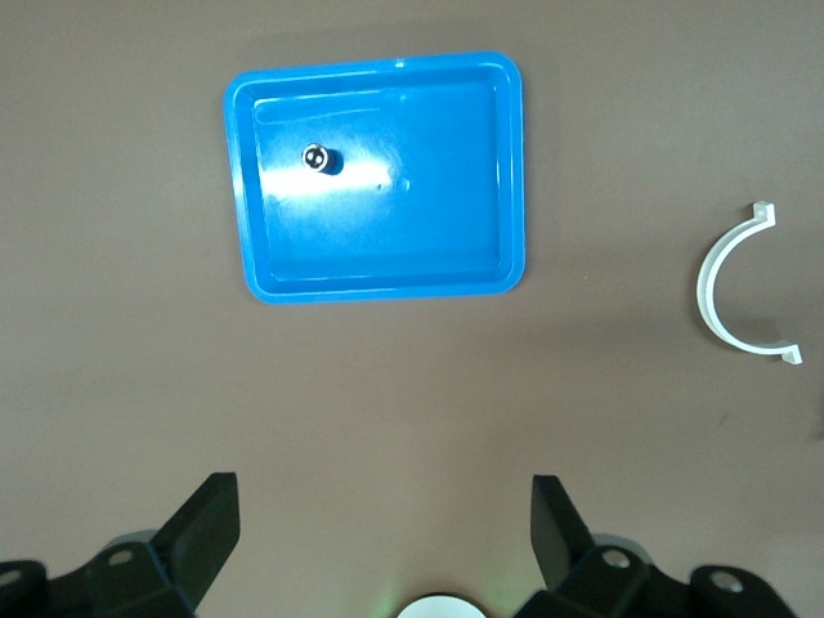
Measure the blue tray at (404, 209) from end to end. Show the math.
True span ≈ 33.2 cm
Edges: (234, 192), (522, 170)
Span in pixels = √((522 - 234)² + (192 - 170)²) = 289 px
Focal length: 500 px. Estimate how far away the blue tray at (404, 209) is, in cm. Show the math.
Depth = focal length × true span / span in pixels = 500 × 33.2 / 289 = 57.4 cm
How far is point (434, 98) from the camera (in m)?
0.57
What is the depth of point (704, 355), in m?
0.62
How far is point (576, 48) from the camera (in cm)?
55.1
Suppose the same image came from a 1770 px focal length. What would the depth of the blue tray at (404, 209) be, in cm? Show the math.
Depth = focal length × true span / span in pixels = 1770 × 33.2 / 289 = 203.3 cm
